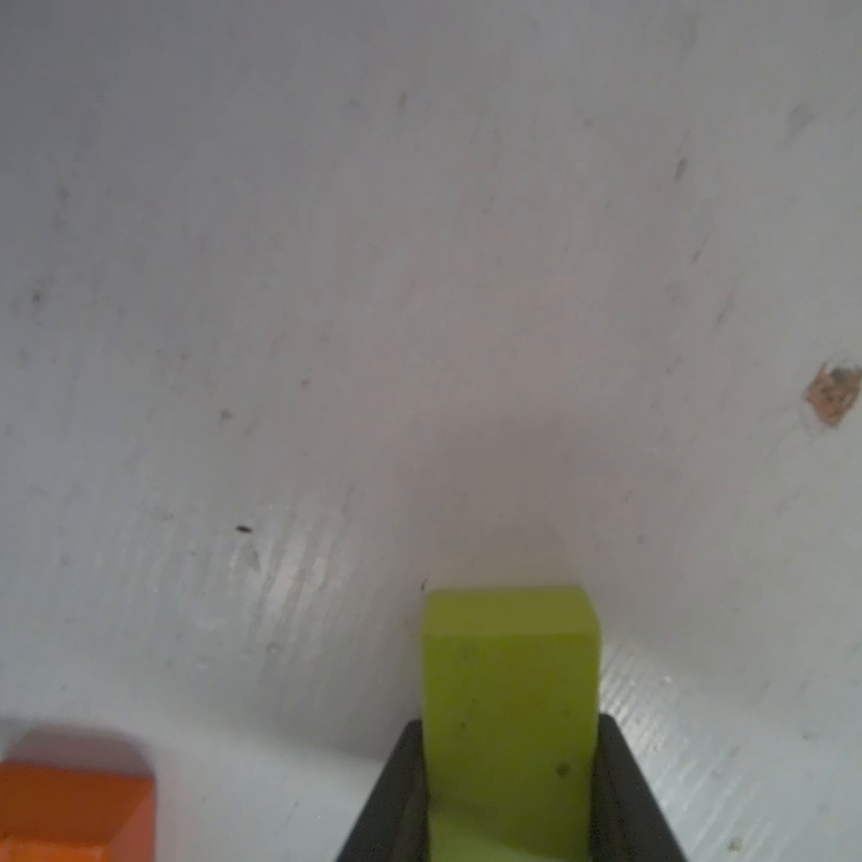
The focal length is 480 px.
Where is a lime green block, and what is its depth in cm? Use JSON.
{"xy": [509, 644], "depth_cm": 7.6}
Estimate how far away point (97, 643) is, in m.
0.09
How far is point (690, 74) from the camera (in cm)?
7.4
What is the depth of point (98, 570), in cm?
8.6
